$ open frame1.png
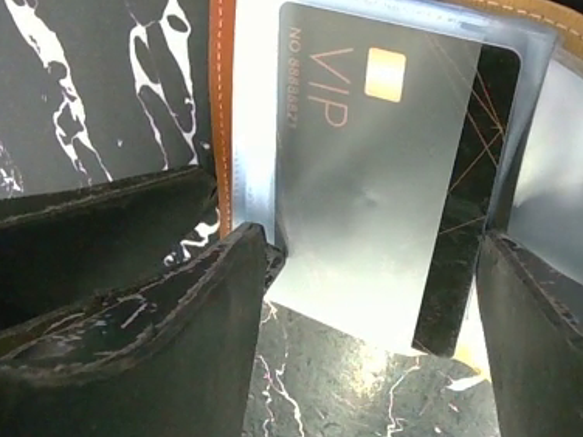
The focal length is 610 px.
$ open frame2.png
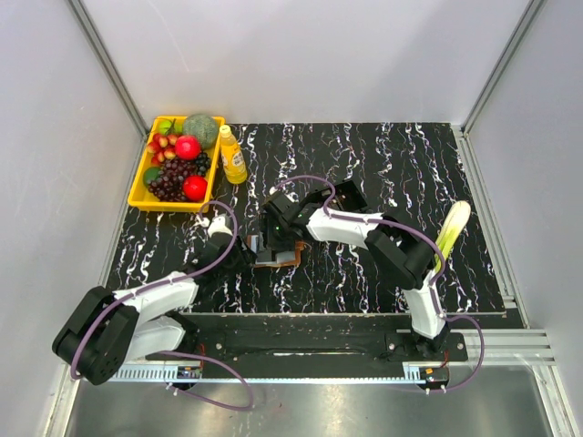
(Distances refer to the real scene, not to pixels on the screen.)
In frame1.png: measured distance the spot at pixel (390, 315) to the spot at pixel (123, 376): 107 millimeters
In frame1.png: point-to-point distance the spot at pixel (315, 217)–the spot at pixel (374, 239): 18 millimeters
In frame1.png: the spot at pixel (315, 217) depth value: 164 millimeters
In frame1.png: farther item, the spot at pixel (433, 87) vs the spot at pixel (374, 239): the spot at pixel (374, 239)
